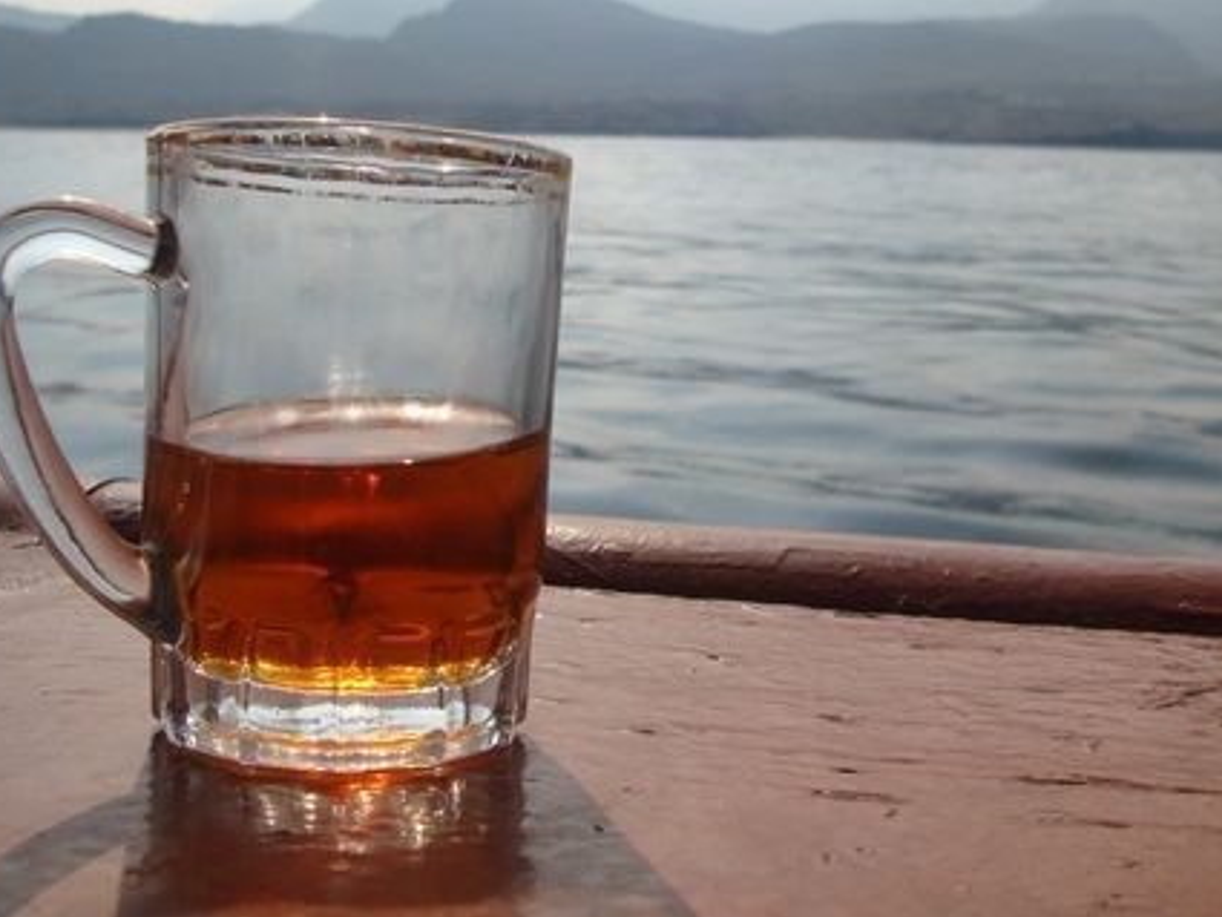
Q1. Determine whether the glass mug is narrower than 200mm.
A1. yes

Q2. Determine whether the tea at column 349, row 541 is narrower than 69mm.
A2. yes

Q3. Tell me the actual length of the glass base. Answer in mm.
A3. 48mm

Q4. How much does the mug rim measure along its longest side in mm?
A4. 56mm

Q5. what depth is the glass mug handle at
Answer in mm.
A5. 351mm

